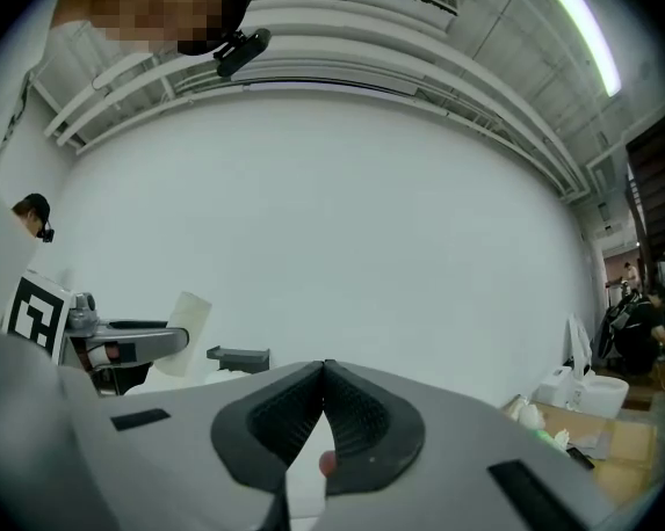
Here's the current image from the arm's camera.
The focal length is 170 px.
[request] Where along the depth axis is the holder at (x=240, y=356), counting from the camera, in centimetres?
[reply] 40.9
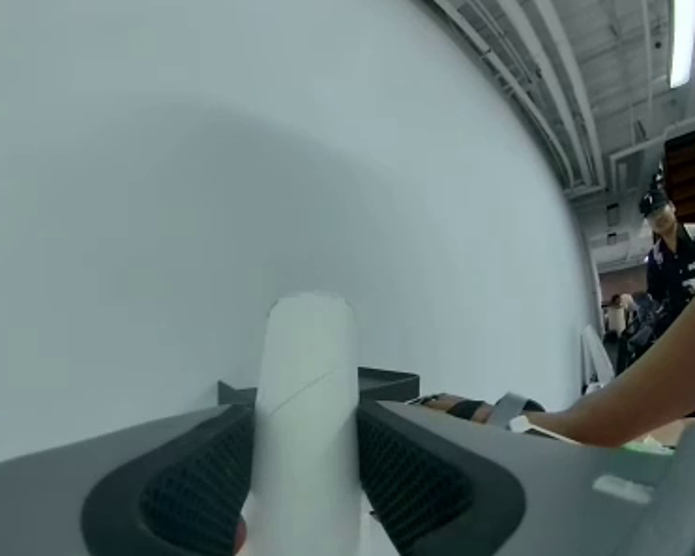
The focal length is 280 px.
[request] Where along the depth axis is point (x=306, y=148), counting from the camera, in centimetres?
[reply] 33.0
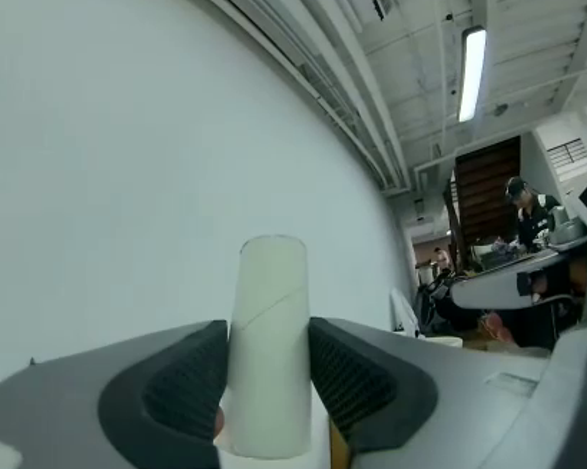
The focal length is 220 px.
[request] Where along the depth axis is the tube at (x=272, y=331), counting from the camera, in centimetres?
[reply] 9.4
